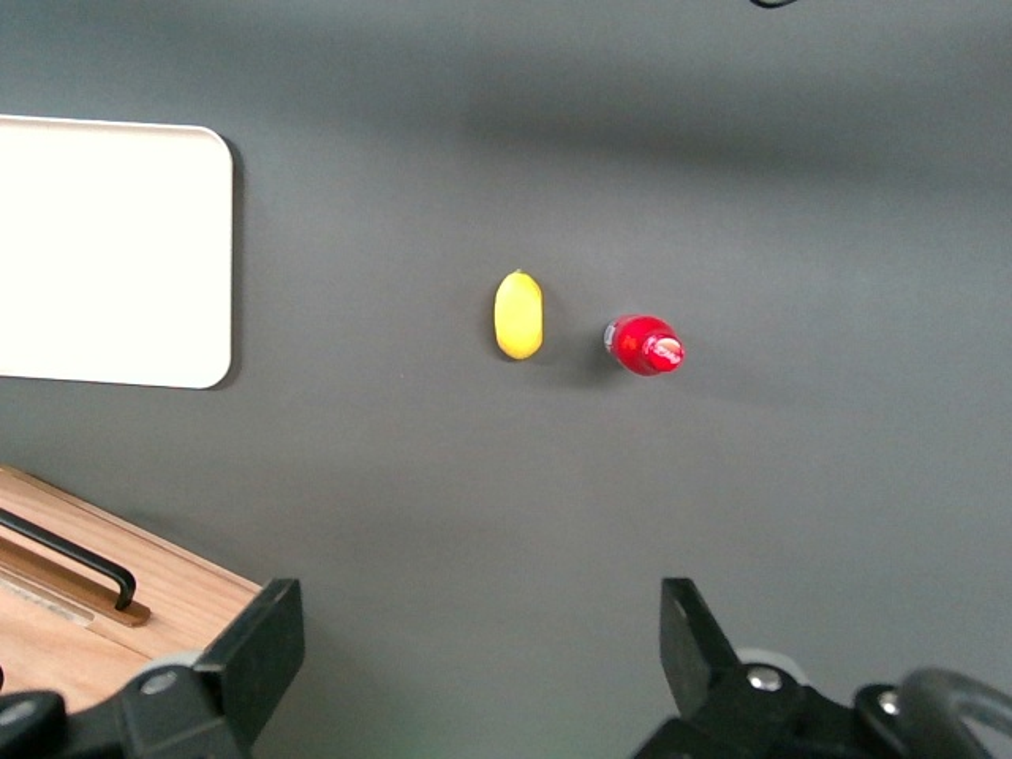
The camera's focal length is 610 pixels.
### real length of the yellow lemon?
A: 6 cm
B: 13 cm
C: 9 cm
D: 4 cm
C

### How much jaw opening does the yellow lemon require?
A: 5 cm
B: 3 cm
A

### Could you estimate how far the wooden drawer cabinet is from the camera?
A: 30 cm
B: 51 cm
B

